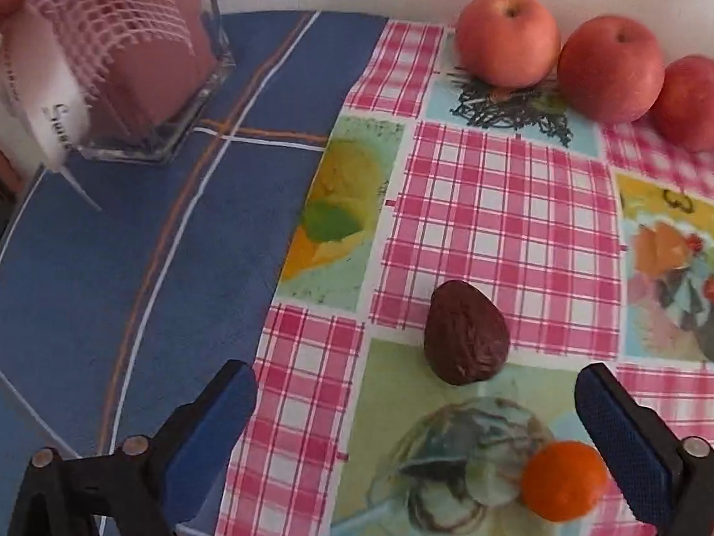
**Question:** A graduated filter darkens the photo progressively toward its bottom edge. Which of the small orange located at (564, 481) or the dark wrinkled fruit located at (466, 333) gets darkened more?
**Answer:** the small orange

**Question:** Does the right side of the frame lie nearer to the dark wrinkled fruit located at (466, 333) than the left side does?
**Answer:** yes

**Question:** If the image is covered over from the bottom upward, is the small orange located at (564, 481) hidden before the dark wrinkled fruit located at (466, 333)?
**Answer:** yes

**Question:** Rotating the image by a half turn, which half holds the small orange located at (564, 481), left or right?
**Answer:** left

